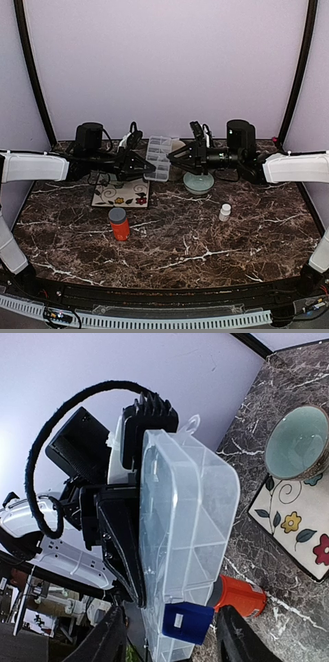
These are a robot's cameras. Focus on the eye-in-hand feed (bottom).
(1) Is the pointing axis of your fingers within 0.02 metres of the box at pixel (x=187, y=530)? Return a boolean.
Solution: False
